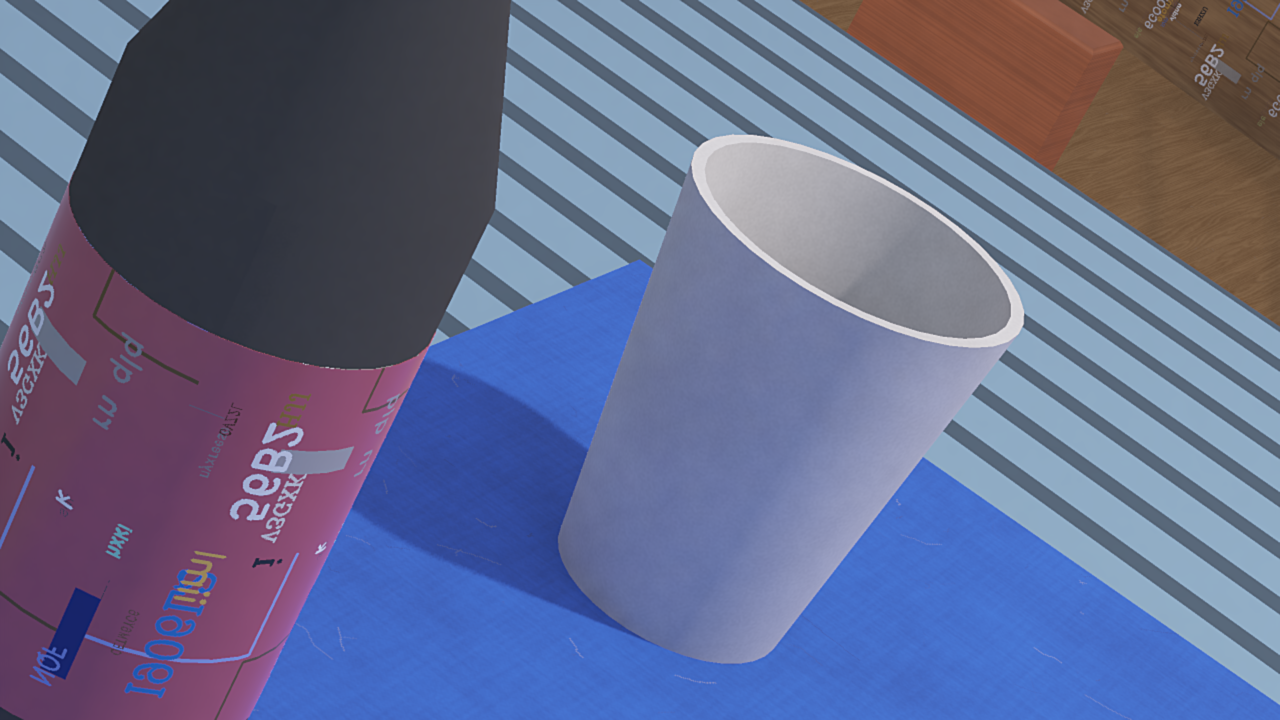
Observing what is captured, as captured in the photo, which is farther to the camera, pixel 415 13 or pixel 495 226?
pixel 495 226

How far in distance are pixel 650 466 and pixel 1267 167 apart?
323.9 centimetres

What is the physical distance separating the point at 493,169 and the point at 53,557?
0.291 feet

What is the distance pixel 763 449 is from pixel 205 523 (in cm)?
19.1

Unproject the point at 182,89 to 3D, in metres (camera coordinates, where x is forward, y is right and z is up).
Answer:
(0.442, -0.065, 0.039)

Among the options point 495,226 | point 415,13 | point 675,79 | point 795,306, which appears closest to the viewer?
point 415,13

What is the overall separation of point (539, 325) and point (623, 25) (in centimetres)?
22.8

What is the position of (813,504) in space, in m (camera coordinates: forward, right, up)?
(0.641, 0.036, -0.030)

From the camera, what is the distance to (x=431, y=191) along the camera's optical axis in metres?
0.45

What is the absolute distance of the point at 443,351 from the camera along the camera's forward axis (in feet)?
2.40

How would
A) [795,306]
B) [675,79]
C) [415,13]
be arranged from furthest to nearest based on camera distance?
[675,79]
[795,306]
[415,13]

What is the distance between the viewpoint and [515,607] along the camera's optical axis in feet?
2.13

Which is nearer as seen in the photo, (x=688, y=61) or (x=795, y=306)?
(x=795, y=306)

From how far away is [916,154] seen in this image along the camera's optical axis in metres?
0.99

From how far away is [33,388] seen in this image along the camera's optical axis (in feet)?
1.52

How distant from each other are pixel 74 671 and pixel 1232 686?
0.37 metres

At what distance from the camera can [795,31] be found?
1.04m

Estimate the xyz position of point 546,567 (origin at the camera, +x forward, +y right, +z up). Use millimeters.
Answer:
(669, -20, -45)

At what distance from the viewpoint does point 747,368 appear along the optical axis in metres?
0.62

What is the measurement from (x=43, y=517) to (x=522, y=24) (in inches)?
19.18

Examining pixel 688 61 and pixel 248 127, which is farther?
pixel 688 61

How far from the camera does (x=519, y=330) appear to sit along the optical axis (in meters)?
0.76

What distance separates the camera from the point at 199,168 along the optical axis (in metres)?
0.44
